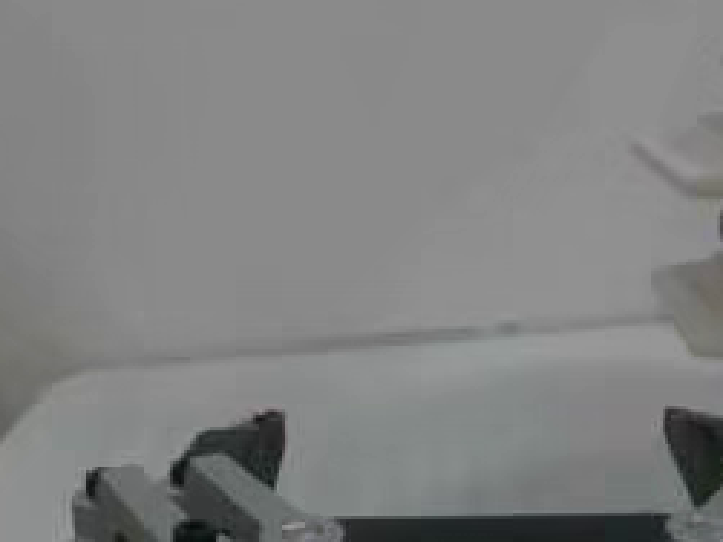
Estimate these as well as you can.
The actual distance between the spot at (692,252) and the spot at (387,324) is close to 0.232 meters.
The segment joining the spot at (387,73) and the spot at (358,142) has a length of 0.053 meters.
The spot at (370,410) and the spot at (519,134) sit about 0.219 meters from each other.
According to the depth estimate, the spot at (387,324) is 0.715 meters from the camera.
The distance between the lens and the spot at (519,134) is 0.661 meters.
